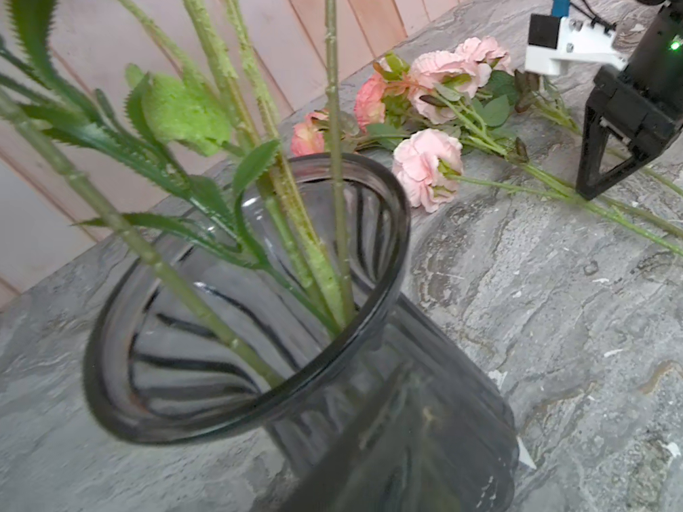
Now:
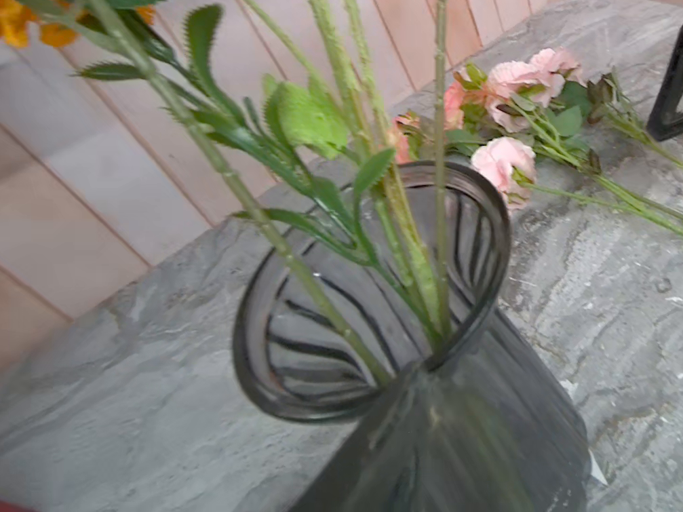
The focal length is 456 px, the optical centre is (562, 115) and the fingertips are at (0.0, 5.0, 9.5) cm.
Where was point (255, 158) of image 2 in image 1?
[112, 157]
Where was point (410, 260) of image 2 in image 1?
[308, 259]
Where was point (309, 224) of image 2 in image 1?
[185, 229]
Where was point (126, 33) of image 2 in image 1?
out of view
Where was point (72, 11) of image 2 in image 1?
out of view
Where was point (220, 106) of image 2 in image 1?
[66, 99]
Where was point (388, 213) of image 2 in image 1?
[279, 211]
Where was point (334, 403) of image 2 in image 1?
[204, 419]
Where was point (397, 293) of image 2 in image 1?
[294, 295]
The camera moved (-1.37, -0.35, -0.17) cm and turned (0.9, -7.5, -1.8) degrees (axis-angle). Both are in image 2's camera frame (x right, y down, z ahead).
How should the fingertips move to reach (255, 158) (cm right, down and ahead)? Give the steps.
Match in image 1: (112, 157)
Lens distortion: small
With the camera's turn undone = (112, 157) rotated by (-0.9, 7.5, 1.8) degrees = (215, 148)
Shift in x = 215 - 255 = -40 px
Pixels from centre = 215 - 562 = -347 px
Depth = (focal length · move right - pixels from centre · move ahead) / shift = (456 · (-1.37) - (-347) · (-0.17)) / (-40) = (-624.72 - 58.99) / (-40) = -683.71 / (-40) = 17.1 cm
Right of the camera = (x - centre x) · depth / focal length = (255 - 562) · 17.1 / 456 = -11.5 cm
Down from the camera = (y - centre y) · depth / focal length = (158 - 115) · 17.1 / 456 = 1.6 cm
Offset = (right, down, depth) - fingertips = (-11.5, 1.6, 17.1) - (0.0, 5.0, 9.5) = (-11.5, -3.4, 7.6) cm
Between the fingers? no
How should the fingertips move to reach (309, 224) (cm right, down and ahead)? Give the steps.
Match in image 1: (185, 229)
Lens distortion: small
With the camera's turn undone = (185, 229) rotated by (-0.9, 7.5, 1.8) degrees = (272, 216)
Shift in x = 272 - 309 = -37 px
Pixels from centre = 272 - 562 = -290 px
Depth = (focal length · move right - pixels from centre · move ahead) / shift = (456 · (-1.37) - (-290) · (-0.17)) / (-37) = (-624.72 - 49.3) / (-37) = -674.02 / (-37) = 18.2 cm
Right of the camera ≈ -10.1 cm
Down from the camera ≈ 4.1 cm
Offset = (right, down, depth) - fingertips = (-10.1, 4.1, 18.2) - (0.0, 5.0, 9.5) = (-10.1, -0.9, 8.7) cm
Between the fingers? no
